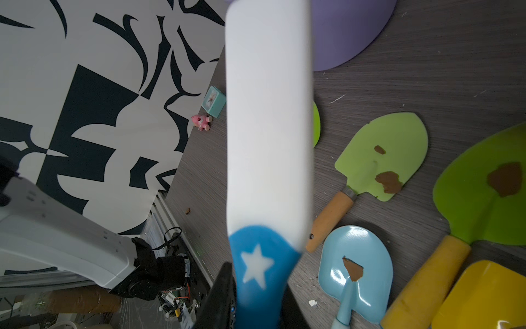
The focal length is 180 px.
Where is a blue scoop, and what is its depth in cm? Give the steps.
Location: (351, 242)
Edges: (319, 281), (392, 269)
Size in pixels = √((392 - 319)² + (281 - 269)²) = 74 px
Physical size ≈ 8.3 cm
Distance = focal length · physical size / size in pixels = 180 · 8.3 / 74 = 20.2 cm
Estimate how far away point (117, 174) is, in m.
0.545
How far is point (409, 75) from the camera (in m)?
0.223
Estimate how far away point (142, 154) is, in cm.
56.6
